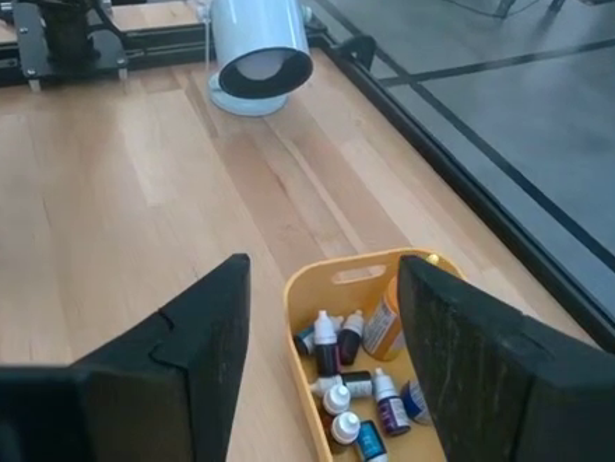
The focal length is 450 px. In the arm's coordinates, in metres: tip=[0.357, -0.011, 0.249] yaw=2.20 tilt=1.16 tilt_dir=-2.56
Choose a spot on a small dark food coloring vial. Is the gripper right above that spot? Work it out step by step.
Small dark food coloring vial: pixel (324, 331)
Where the gripper would land: below the picture
Error right in the picture ≈ 0.050 m
Error up in the picture ≈ 0.117 m
Picture right, in the arm's axes = (cos(yaw), sin(yaw)) = (cos(2.20), sin(2.20)) = (-0.589, 0.808)
Picture up, in the arm's axes = (-sin(yaw), cos(yaw)) = (-0.808, -0.589)
Move = error right × picture right + error up × picture up = 0.050 × (-0.589, 0.808) + 0.117 × (-0.808, -0.589) = (-0.124, -0.029) m
New position = tip + move = (0.357, -0.011) + (-0.124, -0.029) = (0.233, -0.040) m
Length of the move = √((-0.124)² + (-0.029)²) = 0.127 m
Lined up (within 0.02 m)? 0.127 ≥ 0.02, so no
